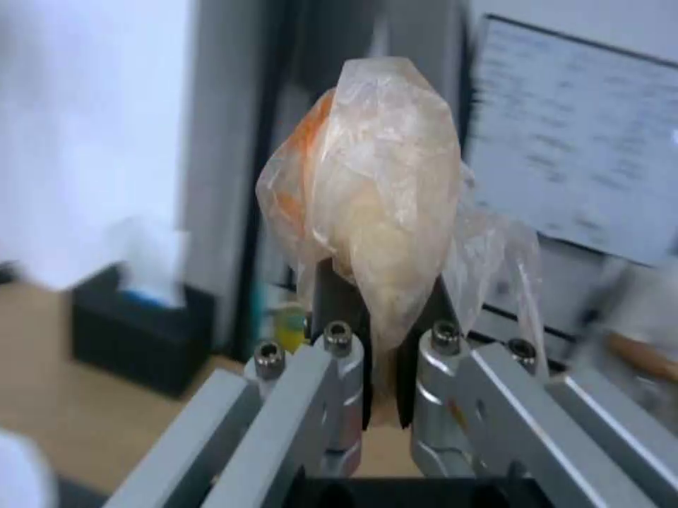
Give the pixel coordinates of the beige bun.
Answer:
(368, 211)

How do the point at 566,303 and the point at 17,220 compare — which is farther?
the point at 566,303

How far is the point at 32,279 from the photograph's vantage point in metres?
0.691

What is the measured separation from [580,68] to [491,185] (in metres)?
0.774

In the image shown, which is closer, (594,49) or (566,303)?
(594,49)

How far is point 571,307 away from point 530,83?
1.413 metres

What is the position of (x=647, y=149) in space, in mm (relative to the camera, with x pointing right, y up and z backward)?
(2108, 540, -2315)

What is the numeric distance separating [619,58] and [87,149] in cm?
290.8

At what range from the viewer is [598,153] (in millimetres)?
2363

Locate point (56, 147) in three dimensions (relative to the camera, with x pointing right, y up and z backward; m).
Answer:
(-0.516, 0.148, -0.627)

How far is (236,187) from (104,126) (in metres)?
0.295

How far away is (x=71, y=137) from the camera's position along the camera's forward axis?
619 millimetres

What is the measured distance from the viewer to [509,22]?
88.96 inches

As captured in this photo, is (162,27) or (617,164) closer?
(162,27)

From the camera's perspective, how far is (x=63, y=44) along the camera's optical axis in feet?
1.917

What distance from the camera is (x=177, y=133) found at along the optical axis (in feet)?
1.953

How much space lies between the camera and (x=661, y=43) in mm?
2170

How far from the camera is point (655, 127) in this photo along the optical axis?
7.486 feet
